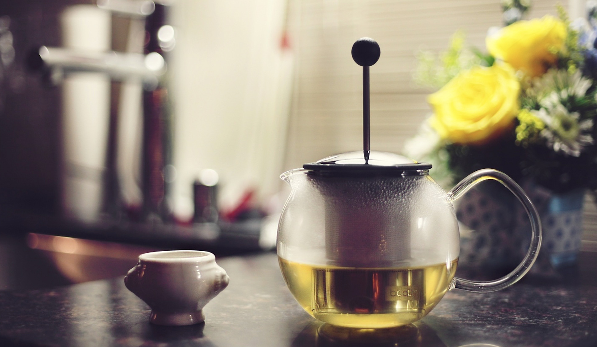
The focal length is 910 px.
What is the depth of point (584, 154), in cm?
90.2
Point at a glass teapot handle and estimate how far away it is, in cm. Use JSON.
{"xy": [534, 230], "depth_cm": 67.5}
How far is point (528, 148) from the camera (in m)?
0.91
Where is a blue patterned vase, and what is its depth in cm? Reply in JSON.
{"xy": [512, 227], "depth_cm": 92.9}
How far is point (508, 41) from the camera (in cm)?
93.1
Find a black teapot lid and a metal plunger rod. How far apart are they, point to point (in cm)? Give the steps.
Black teapot lid: pixel (368, 165), depth ≈ 64.0 cm
Metal plunger rod: pixel (365, 60), depth ≈ 66.0 cm
Difference across the image ≈ 7.6 cm
Depth difference = 66.0 - 64.0 = 2.0 cm
Total distance = √(difference across the image² + depth difference²) = √(7.6² + 2.0²) = 7.9 cm
